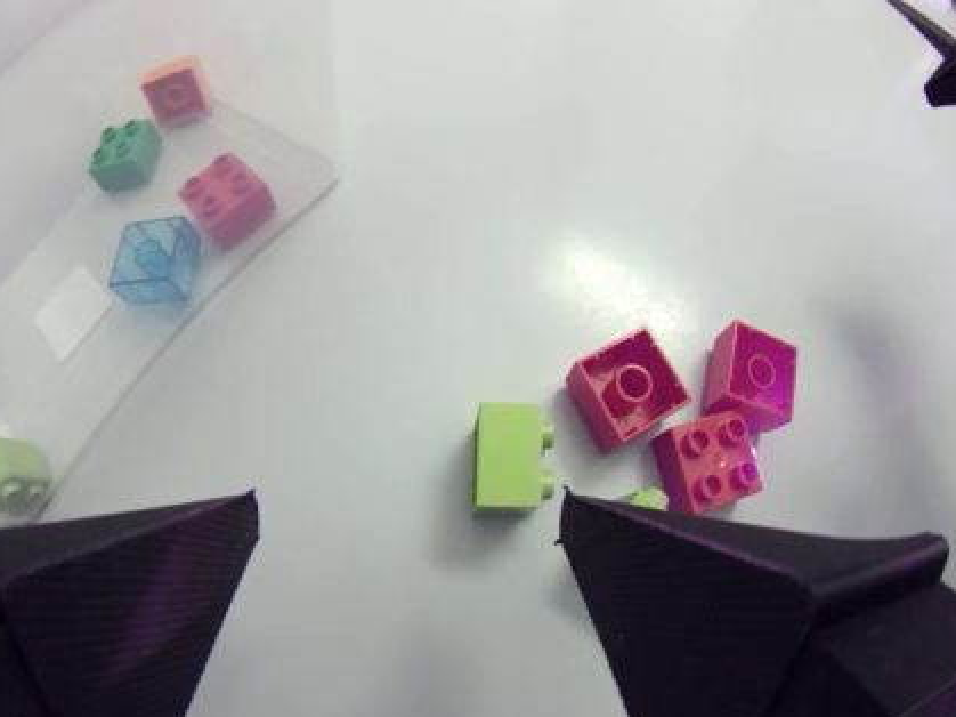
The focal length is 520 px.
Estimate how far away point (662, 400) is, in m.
0.168
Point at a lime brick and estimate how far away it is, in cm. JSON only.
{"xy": [503, 457], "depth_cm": 14.8}
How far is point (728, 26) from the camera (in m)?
0.265
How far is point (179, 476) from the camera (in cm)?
18.5
